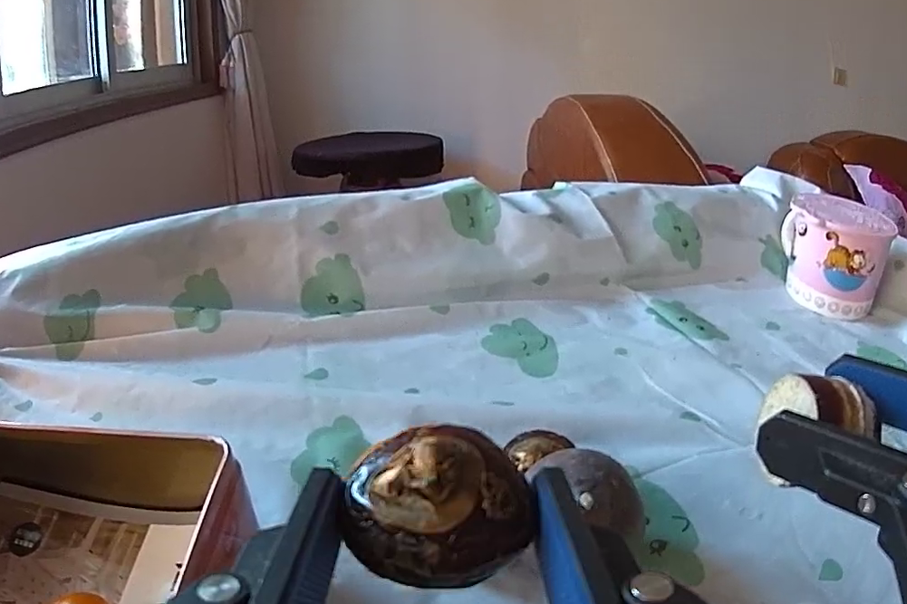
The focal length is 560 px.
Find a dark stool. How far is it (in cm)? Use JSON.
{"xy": [366, 159], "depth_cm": 190.3}
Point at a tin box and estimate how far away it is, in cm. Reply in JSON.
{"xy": [90, 442], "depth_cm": 18.6}
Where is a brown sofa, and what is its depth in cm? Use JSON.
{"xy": [606, 146], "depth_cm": 125.8}
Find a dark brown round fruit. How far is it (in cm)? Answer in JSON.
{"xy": [439, 526], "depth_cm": 10.0}
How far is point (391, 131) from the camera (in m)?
2.237
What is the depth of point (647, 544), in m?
0.195
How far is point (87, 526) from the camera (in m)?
0.194
